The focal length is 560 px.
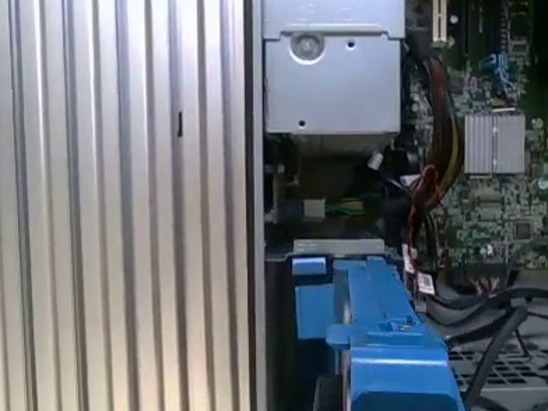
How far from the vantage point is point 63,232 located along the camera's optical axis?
45.4cm

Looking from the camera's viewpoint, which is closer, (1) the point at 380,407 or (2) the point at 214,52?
(1) the point at 380,407

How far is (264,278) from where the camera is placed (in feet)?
0.897

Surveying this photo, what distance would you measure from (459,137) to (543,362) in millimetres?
173

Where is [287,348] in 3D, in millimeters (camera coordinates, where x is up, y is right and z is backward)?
(-73, 7, -279)

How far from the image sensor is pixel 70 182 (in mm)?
456

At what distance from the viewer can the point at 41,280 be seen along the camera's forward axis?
0.454 meters

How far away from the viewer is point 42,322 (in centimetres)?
45.4

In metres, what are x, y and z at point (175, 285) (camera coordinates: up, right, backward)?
(-0.064, -0.077, -0.448)

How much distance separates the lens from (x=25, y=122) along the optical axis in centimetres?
45.6

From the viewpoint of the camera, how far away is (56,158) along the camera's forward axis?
45.4 centimetres

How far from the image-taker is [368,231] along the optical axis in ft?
1.134

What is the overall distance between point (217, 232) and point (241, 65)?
134 mm

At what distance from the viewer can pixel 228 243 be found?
0.449 meters

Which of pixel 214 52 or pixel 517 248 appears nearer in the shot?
pixel 517 248

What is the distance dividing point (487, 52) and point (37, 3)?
345mm

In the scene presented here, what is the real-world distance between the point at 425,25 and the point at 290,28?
17.9cm

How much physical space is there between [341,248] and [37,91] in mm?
304

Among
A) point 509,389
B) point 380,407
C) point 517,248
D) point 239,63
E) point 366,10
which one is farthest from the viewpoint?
point 239,63

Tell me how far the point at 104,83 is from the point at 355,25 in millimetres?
256

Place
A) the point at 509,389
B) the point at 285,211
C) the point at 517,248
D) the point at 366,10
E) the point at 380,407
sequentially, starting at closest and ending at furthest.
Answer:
the point at 380,407 < the point at 366,10 < the point at 285,211 < the point at 509,389 < the point at 517,248

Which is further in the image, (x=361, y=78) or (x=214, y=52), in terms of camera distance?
(x=214, y=52)

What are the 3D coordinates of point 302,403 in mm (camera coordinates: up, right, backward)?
(-103, 15, -284)
